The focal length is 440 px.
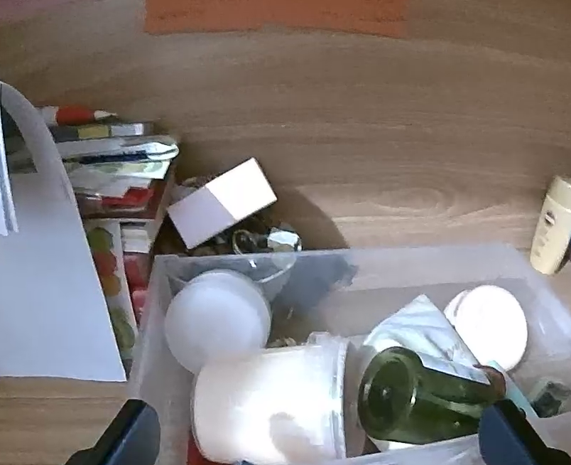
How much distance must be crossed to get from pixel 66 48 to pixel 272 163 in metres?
0.199

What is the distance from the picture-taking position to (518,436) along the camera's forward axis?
0.266 feet

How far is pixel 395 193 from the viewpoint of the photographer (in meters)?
0.390

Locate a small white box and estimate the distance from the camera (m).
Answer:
(224, 200), 0.297 m

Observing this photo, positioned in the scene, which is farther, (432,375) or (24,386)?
(24,386)

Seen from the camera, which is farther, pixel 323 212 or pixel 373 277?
pixel 323 212

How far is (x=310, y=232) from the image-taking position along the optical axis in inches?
15.60

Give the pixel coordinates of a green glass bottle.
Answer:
[419,395]

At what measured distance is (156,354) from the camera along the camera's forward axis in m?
0.218

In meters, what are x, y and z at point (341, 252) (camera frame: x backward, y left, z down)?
(-0.285, -0.037, 0.013)

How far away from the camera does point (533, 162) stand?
38.7 centimetres

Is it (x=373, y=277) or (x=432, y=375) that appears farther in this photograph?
(x=373, y=277)

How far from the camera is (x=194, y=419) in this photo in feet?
0.565

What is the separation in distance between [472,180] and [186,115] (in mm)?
267

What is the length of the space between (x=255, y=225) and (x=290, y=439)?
0.649ft

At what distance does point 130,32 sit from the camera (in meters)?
0.299

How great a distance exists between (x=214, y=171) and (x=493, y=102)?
256 mm

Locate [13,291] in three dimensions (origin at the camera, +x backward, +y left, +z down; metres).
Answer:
(-0.242, 0.177, 0.032)

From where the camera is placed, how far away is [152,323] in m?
0.223
